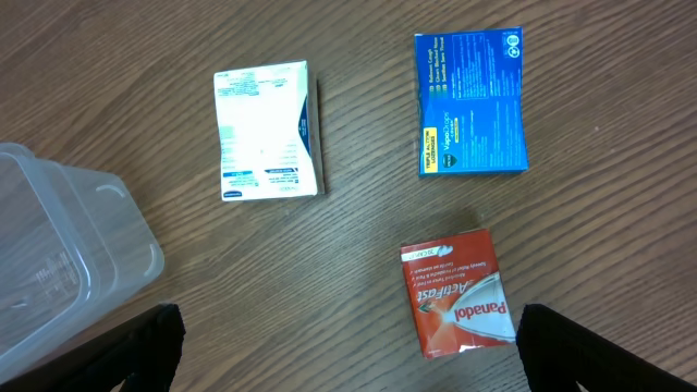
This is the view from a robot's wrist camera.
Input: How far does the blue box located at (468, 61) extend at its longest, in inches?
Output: ~4.4 inches
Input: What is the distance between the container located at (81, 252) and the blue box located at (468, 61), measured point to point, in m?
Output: ~0.311 meters
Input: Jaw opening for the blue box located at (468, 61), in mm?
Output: ~75 millimeters
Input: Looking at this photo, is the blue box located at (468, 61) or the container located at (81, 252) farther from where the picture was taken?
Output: The blue box
